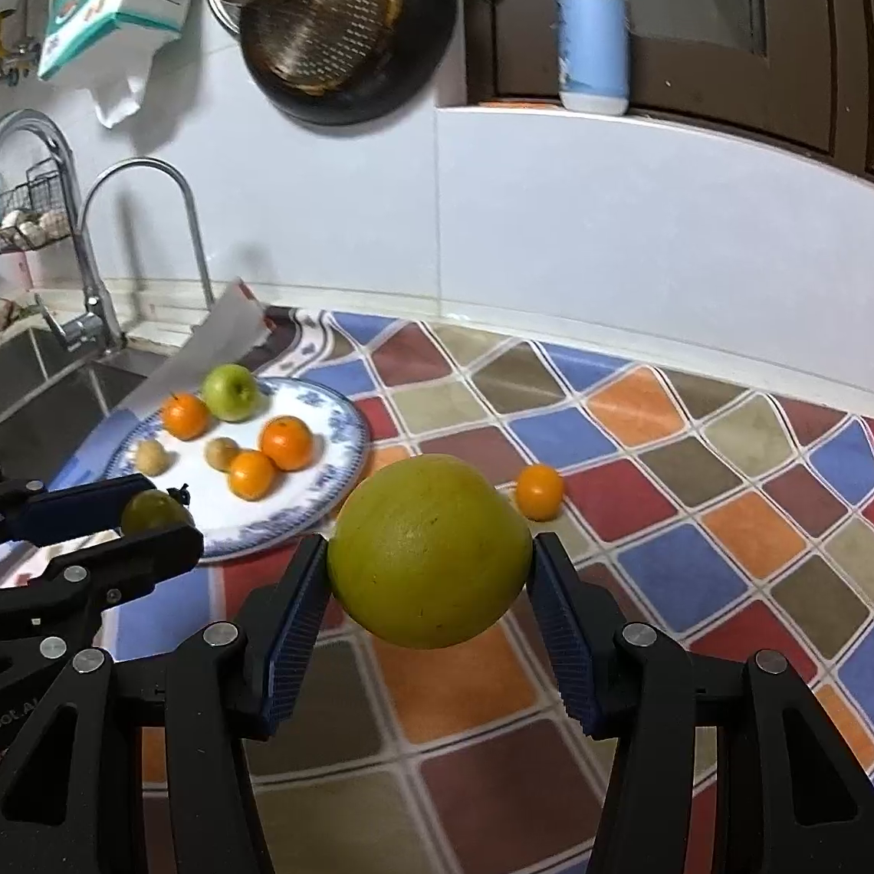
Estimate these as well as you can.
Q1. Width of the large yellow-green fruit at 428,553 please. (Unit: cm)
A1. It's about 4.6cm across.

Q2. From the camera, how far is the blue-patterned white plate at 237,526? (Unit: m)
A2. Looks like 0.285m.

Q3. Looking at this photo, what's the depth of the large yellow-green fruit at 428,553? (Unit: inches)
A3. That's 3.9in.

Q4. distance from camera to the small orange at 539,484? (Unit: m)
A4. 0.287m, roughly.

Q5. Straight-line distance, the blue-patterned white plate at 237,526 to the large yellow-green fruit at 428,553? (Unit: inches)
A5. 9.0in

